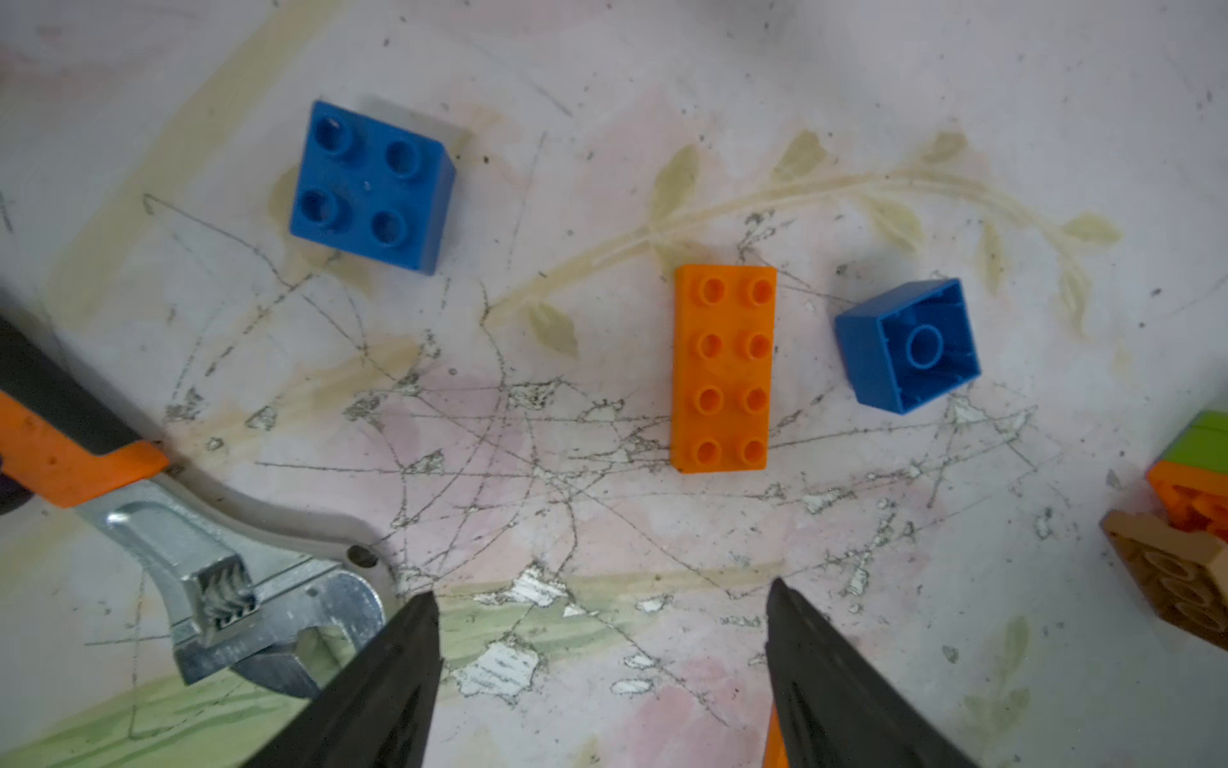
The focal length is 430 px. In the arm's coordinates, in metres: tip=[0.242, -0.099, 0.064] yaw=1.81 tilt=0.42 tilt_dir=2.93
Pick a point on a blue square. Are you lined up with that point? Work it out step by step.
Blue square: pixel (377, 174)
Spot straight below the gripper: (576, 516)
Offset right in the picture ≈ -0.051 m
Offset up in the picture ≈ 0.096 m
Picture right, in the arm's axes = (cos(yaw), sin(yaw)) = (cos(1.81), sin(1.81)) = (-0.237, 0.972)
Picture up, in the arm's axes = (-sin(yaw), cos(yaw)) = (-0.972, -0.237)
Move = offset right × picture right + offset up × picture up = -0.051 × (-0.237, 0.972) + 0.096 × (-0.972, -0.237) = (-0.081, -0.072) m
Goal = tip + move = (0.242, -0.099) + (-0.081, -0.072) = (0.161, -0.171) m
Length of the move = √((-0.081)² + (-0.072)²) = 0.108 m
Lined up (within 0.02 m)? 0.108 ≥ 0.02, so no
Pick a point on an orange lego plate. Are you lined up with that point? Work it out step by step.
Orange lego plate: pixel (726, 297)
Spot straight below the gripper: (576, 516)
Offset right in the picture ≈ 0.048 m
Offset up in the picture ≈ 0.069 m
Picture right, in the arm's axes = (cos(yaw), sin(yaw)) = (cos(1.81), sin(1.81)) = (-0.237, 0.972)
Picture up, in the arm's axes = (-sin(yaw), cos(yaw)) = (-0.972, -0.237)
Move = offset right × picture right + offset up × picture up = 0.048 × (-0.237, 0.972) + 0.069 × (-0.972, -0.237) = (-0.078, 0.030) m
Goal = tip + move = (0.242, -0.099) + (-0.078, 0.030) = (0.164, -0.069) m
Length of the move = √((-0.078)² + 0.030²) = 0.084 m
Lined up (within 0.02 m)? 0.084 ≥ 0.02, so no
